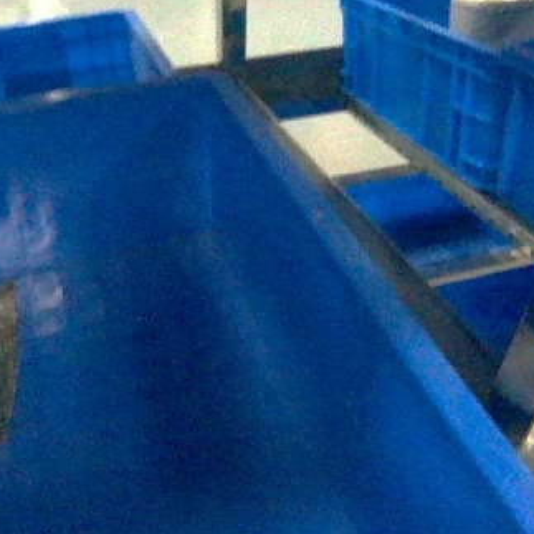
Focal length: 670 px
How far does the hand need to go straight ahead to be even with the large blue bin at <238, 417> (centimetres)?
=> ~26.7 centimetres
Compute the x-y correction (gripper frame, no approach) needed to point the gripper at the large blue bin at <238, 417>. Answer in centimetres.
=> 0.1 centimetres right and 30.9 centimetres down
